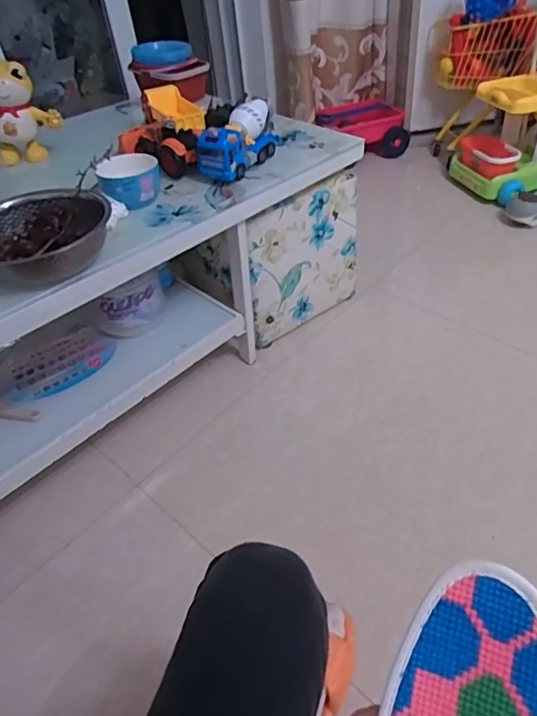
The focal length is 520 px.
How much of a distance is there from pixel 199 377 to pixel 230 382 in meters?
0.07

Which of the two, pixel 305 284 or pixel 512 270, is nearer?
pixel 305 284

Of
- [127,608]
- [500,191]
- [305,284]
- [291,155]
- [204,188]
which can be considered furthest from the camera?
[500,191]

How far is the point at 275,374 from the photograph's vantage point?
48.31 inches

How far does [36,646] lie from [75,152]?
1.01m

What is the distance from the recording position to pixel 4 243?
2.545 ft

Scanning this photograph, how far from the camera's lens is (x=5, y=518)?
1013mm

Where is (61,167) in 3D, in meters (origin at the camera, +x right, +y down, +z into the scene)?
(-0.480, -0.448, 1.219)

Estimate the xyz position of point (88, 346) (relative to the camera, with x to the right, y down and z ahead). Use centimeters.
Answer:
(-36.7, -2.8, 110.7)

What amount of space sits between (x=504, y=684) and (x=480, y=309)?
123.8 cm

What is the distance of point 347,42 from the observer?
1.96 m

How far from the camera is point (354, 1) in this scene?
1.88 metres

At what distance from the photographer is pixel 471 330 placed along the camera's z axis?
4.119 feet

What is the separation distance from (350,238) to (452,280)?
387mm

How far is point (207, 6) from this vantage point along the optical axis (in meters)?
1.86

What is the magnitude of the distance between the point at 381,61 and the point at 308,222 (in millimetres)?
1370

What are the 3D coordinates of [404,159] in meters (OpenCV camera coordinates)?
(0.576, -0.846, 2.095)

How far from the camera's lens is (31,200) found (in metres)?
0.83

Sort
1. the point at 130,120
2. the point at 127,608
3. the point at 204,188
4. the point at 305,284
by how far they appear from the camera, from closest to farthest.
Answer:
1. the point at 127,608
2. the point at 204,188
3. the point at 305,284
4. the point at 130,120

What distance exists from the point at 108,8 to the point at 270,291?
104.7 centimetres

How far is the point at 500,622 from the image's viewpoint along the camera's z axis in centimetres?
20.6

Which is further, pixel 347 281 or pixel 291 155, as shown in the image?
pixel 347 281
